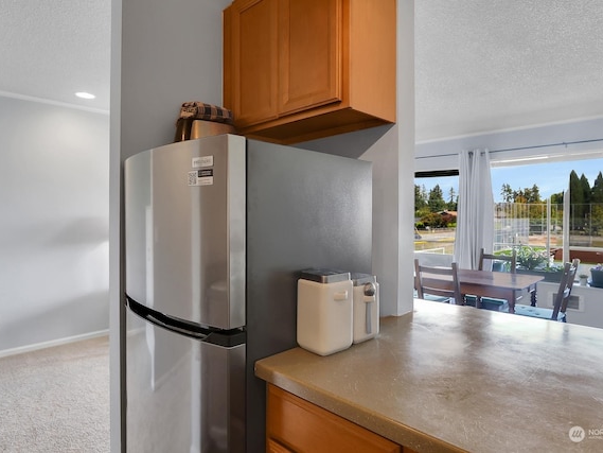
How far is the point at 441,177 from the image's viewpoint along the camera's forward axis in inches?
219

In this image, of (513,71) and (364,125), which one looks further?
(513,71)

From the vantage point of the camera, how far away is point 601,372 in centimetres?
98

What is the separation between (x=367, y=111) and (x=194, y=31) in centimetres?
93

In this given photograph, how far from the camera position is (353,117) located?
1.49m

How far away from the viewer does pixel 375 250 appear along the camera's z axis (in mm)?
1643

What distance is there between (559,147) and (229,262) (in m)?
4.62

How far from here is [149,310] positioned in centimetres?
129

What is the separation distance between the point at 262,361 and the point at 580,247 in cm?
475

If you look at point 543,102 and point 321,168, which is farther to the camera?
point 543,102

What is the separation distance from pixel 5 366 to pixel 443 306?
3.72 meters

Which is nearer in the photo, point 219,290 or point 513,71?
point 219,290

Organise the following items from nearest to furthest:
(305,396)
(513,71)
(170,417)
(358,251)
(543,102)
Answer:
(305,396), (170,417), (358,251), (513,71), (543,102)

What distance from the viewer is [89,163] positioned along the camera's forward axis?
409 cm

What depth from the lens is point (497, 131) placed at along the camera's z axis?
4724 mm

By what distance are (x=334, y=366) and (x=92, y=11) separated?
2426 millimetres

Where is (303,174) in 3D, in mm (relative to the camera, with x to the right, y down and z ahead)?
(7, -169, 1226)

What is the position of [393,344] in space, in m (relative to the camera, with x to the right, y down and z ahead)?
(0.30, 0.39, 1.23)

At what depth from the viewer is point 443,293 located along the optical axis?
136 inches

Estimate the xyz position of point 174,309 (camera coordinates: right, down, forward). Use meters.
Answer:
(-0.39, 0.25, 1.15)

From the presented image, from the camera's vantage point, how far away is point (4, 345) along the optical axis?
3.62m

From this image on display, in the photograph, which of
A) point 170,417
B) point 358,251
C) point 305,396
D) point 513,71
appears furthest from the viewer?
point 513,71

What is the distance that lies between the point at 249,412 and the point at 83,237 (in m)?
3.75
